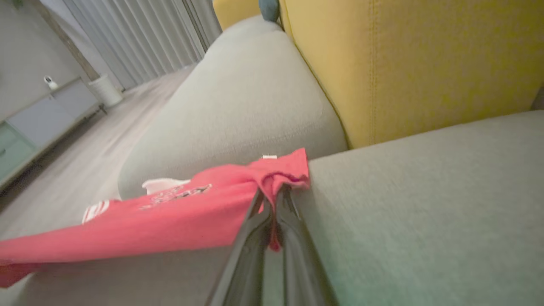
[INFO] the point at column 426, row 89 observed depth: 30 cm
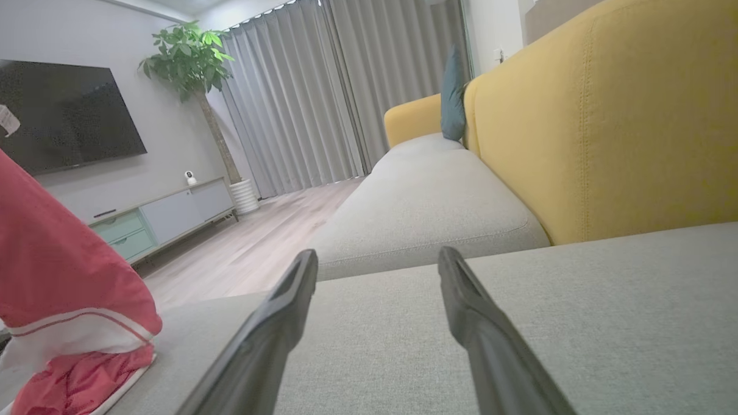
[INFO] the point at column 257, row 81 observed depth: 383 cm
